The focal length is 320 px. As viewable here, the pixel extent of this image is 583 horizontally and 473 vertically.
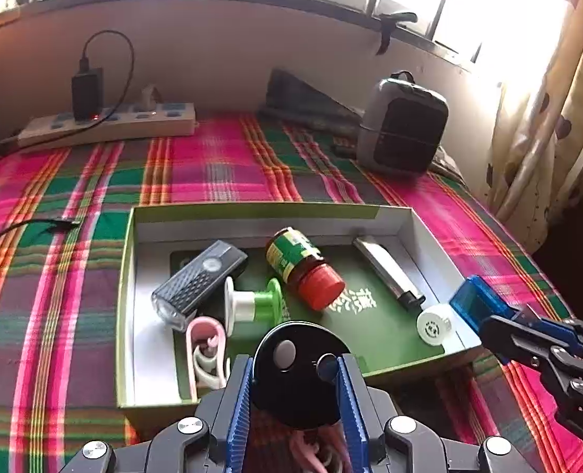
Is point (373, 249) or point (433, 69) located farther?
point (433, 69)

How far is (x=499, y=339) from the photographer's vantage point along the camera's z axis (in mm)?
136

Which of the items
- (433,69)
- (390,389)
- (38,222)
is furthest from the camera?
(433,69)

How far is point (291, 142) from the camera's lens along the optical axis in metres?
0.445

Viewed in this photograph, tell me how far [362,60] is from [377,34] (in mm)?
61

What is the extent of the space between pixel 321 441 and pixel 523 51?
0.738m

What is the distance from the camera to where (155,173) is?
0.312 m

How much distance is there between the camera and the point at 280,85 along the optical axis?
0.487 metres

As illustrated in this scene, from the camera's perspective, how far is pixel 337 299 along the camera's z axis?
8.92 inches

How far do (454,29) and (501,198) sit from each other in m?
0.364

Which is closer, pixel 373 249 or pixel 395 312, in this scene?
pixel 395 312

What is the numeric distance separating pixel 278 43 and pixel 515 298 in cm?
48.7

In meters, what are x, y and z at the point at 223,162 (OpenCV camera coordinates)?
(-0.076, -0.086, 0.354)

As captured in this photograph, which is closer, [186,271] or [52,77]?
[186,271]

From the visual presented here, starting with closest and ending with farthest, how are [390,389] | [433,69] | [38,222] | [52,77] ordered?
[390,389], [38,222], [52,77], [433,69]

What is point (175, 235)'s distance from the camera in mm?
233

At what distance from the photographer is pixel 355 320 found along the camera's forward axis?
0.709ft

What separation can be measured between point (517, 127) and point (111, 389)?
71.9 cm

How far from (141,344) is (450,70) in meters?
0.692

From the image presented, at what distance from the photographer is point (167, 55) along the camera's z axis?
412mm

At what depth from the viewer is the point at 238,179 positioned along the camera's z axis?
32.8cm

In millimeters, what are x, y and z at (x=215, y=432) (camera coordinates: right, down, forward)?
(-19, 48, 68)

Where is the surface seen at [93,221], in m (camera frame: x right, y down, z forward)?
(-0.169, -0.018, 0.239)
